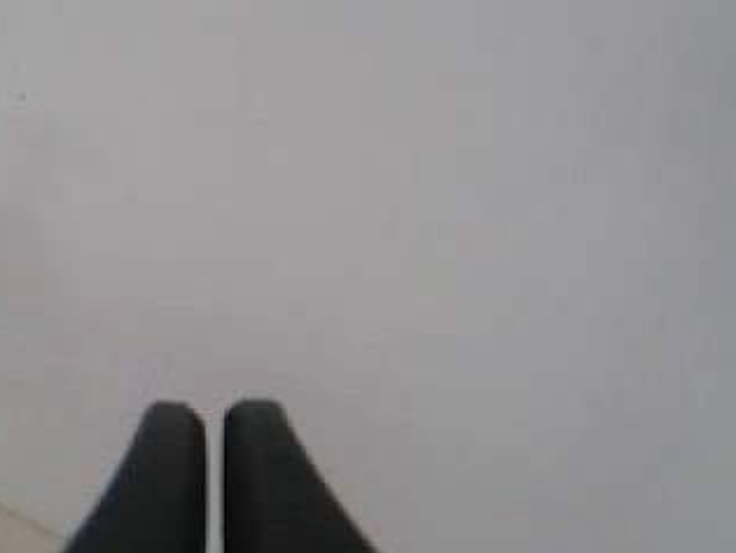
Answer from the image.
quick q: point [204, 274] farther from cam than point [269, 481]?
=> yes
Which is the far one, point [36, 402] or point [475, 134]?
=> point [36, 402]
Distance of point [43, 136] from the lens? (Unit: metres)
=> 0.594
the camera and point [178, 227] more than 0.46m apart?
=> yes
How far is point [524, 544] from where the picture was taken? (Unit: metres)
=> 0.601
